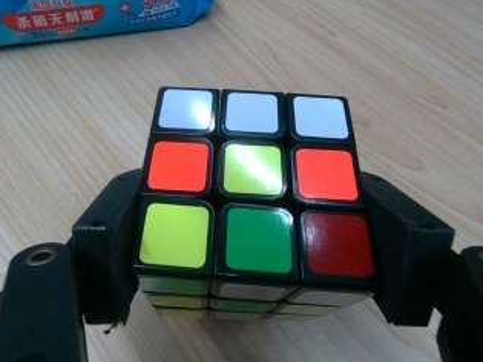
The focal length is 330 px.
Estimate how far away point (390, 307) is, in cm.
6.8
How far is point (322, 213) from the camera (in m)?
0.07
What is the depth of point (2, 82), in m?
0.21
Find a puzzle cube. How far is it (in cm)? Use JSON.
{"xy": [253, 252], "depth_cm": 6.7}
